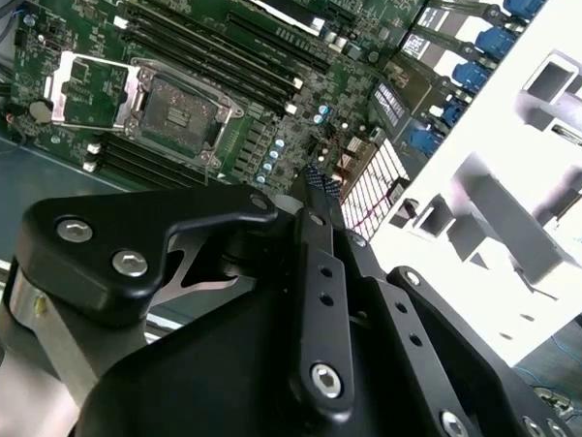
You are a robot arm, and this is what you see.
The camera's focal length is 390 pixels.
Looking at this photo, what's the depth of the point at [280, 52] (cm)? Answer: 31.4 cm.
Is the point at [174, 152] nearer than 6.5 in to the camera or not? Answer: no
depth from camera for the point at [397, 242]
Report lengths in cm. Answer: I'd estimate 23.1 cm.
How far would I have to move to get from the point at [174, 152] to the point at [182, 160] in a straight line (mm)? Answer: Close to 11 mm.
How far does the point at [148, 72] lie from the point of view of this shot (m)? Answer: 0.320 m or so.
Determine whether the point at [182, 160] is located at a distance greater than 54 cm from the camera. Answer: no
